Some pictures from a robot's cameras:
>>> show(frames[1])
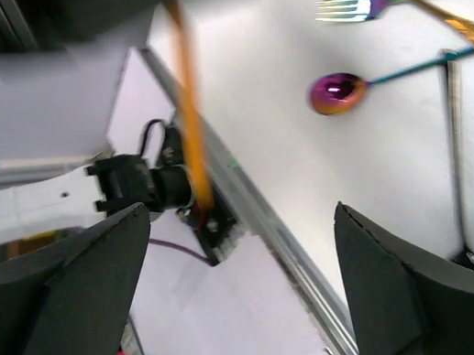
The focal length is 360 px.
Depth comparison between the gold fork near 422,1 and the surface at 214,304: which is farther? The surface at 214,304
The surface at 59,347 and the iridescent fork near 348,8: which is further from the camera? The iridescent fork near 348,8
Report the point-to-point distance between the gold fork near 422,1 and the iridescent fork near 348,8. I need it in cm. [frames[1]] 6.9 centimeters
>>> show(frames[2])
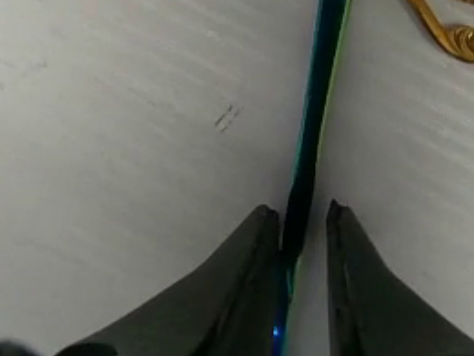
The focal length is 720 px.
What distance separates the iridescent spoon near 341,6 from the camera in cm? 12.4 centimeters
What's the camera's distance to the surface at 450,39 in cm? 12.1 centimeters
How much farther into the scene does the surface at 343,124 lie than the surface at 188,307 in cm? 3.9 centimeters
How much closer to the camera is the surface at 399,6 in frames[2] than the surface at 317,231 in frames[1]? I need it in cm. 26.0 centimeters
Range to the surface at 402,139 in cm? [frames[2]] 13.2 centimeters
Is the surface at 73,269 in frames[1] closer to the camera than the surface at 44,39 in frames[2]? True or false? True
